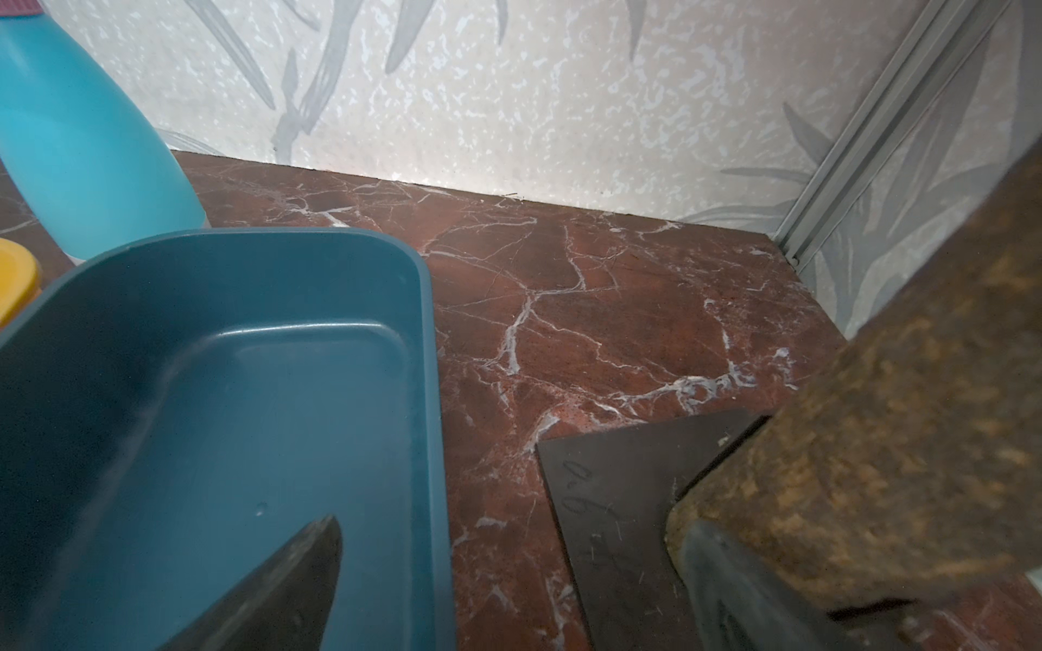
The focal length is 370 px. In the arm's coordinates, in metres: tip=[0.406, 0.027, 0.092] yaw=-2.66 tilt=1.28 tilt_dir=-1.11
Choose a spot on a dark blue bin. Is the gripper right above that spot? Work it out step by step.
Dark blue bin: at (218, 381)
Where the gripper would land: (491, 616)
Offset right in the image ≈ -0.159 m
Offset up in the image ≈ 0.095 m
Image right, in the arm's axes = (cos(yaw), sin(yaw)) = (cos(-2.66), sin(-2.66)) = (-0.886, -0.463)
Image up, in the arm's axes = (-sin(yaw), cos(yaw)) = (0.463, -0.886)
Move = offset right · image right + offset up · image up = -0.159 · (-0.886, -0.463) + 0.095 · (0.463, -0.886) = (0.185, -0.011) m
New position = tip + move = (0.406, 0.027) + (0.185, -0.011) = (0.591, 0.016) m
Distance to move = √(0.185² + (-0.011)²) = 0.185 m
Lined up (within 0.02 m)? 0.185 ≥ 0.02, so no
